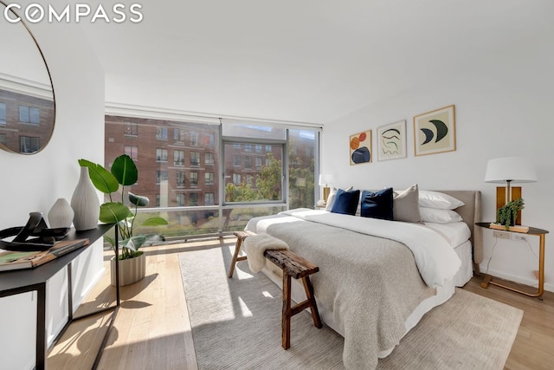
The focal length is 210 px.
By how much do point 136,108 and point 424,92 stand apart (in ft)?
14.9

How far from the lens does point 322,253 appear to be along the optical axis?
159cm

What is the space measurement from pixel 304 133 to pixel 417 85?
97.2 inches

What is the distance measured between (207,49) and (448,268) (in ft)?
9.77

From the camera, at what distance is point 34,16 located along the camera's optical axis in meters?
1.31

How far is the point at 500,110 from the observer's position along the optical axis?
7.48 feet

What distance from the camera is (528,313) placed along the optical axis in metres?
1.75

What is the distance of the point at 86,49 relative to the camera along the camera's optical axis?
2.02 meters

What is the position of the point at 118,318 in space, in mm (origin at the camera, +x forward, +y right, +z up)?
(1760, -1326, -1113)

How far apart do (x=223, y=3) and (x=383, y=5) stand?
1249 mm

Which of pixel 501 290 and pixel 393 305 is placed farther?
pixel 501 290

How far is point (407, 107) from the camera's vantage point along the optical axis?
3.17 metres

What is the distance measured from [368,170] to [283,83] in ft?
7.05

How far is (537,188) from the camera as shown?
2.08m

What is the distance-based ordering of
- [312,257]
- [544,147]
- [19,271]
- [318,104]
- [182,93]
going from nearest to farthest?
[19,271] → [312,257] → [544,147] → [182,93] → [318,104]

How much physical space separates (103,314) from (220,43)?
2.70 metres

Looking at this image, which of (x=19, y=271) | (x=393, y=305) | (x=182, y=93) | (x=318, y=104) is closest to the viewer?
(x=19, y=271)

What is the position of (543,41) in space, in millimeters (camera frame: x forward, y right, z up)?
(2016, 2545, 1374)

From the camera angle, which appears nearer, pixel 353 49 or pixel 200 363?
pixel 200 363

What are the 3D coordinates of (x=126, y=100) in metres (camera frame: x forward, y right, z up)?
(3.37, -2.40, 1.36)

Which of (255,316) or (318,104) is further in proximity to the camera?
(318,104)

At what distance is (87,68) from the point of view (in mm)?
2057

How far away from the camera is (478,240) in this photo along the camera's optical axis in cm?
239
